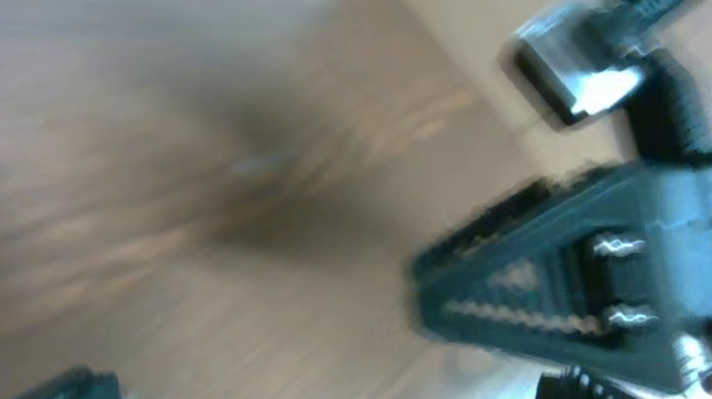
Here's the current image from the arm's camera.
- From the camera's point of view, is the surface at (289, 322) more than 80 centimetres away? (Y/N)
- N.
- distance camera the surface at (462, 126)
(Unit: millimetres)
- 690 millimetres.
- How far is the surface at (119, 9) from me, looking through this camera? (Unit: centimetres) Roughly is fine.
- 40 centimetres.
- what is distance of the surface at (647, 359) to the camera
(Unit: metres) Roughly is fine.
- 0.13 metres.
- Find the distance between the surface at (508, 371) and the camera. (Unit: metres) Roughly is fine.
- 0.45 metres.
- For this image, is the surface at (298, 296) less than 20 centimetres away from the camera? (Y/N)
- N.
